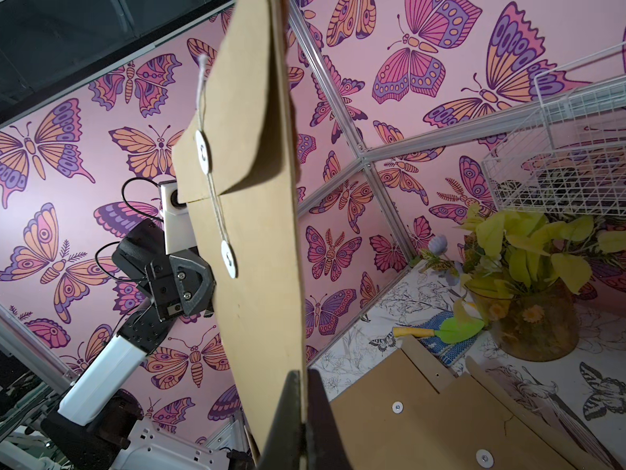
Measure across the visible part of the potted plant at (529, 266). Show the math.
True size ≈ 27.1 cm
Edges: (502, 348), (547, 215)
Apparent size = √((547 − 502)² + (348 − 215)²) = 140 px
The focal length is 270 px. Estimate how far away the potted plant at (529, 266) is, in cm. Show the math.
Distance = focal length × true size ÷ apparent size = 270 × 27.1 ÷ 140 = 52.3 cm
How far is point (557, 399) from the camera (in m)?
0.45
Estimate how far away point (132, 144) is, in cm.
69.1
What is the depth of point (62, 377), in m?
0.68
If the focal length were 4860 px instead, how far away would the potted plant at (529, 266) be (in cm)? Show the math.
Distance = focal length × true size ÷ apparent size = 4860 × 27.1 ÷ 140 = 940.8 cm
